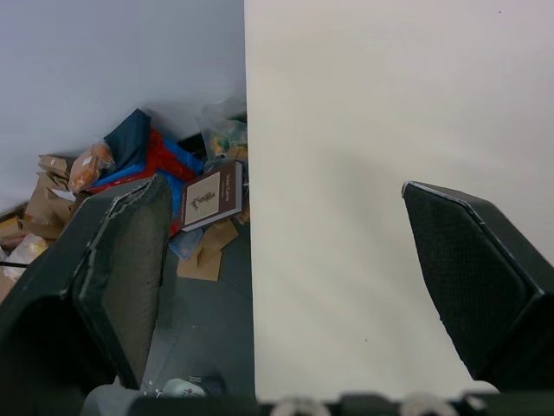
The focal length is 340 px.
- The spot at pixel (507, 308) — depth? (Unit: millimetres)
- 60 millimetres
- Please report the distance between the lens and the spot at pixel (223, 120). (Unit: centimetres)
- 96.1 centimetres
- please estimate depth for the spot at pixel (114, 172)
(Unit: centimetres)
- 88.5 centimetres
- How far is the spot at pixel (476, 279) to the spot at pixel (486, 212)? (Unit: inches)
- 0.6 inches
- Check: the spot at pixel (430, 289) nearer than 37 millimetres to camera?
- no
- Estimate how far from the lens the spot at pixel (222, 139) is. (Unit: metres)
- 0.994 metres
